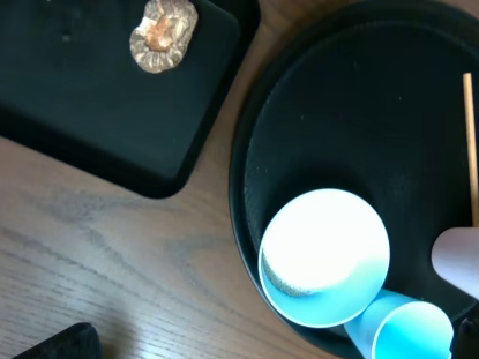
(1) The round black tray at (352, 120) is fixed in place; which horizontal direction should the shallow black tray at (22, 65) be shifted to reach it?
Solution: right
(2) Direction in the image for moving the round black tray at (352, 120) to the shallow black tray at (22, 65)? Answer up or down.
Solution: up
